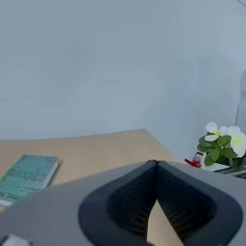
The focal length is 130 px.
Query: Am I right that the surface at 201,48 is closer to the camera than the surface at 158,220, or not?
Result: no
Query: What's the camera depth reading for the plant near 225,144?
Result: 8.5 inches
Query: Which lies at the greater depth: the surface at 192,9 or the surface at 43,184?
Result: the surface at 192,9
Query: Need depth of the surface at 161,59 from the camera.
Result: 32.5 inches
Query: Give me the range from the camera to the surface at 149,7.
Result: 27.0 inches
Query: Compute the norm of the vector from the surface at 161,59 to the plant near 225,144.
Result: 30.8 inches
